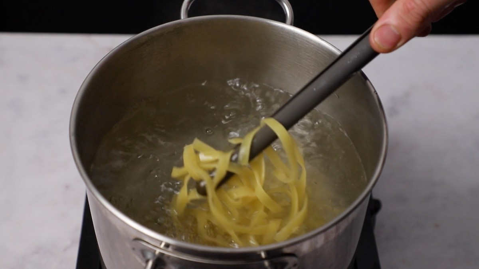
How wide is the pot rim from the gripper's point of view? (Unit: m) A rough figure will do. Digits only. 0.22
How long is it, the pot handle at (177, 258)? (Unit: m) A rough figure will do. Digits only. 0.12
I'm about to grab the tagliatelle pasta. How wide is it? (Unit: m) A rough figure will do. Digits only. 0.11
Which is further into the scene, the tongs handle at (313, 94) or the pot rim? tongs handle
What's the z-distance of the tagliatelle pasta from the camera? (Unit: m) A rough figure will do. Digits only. 0.66
